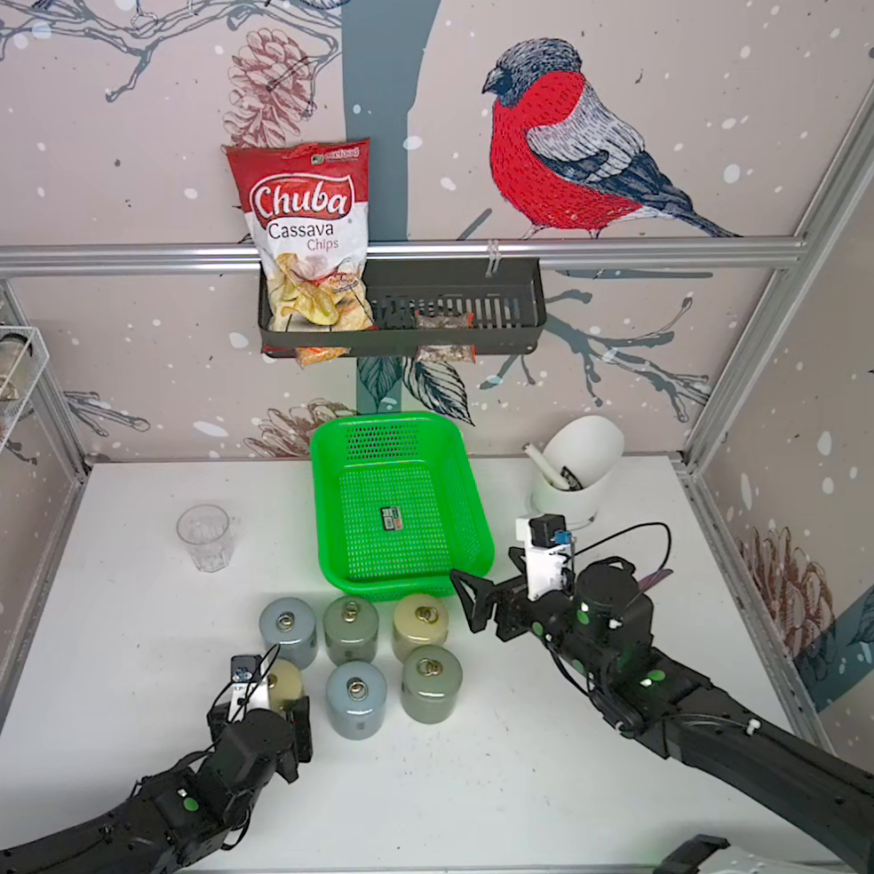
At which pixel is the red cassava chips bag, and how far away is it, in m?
(309, 218), 0.831 m
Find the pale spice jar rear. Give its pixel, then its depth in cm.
(7, 363), 86.1 cm
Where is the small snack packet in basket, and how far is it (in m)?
(442, 351), 0.905 m
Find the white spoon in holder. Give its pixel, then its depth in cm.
(568, 477), 113.5 cm
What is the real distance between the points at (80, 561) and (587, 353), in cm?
94.6
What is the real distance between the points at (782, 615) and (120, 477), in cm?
117.3
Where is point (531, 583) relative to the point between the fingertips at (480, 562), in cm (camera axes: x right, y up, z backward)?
3.7, -1.6, 10.0
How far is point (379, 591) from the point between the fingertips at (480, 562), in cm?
18.2
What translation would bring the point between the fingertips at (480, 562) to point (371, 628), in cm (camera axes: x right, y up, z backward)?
-13.2, -10.2, -11.4
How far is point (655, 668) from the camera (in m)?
0.63
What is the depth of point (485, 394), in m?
1.19
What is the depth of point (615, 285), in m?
1.03
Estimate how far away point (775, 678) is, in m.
0.97
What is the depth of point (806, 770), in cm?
49.0
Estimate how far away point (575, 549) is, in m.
0.67
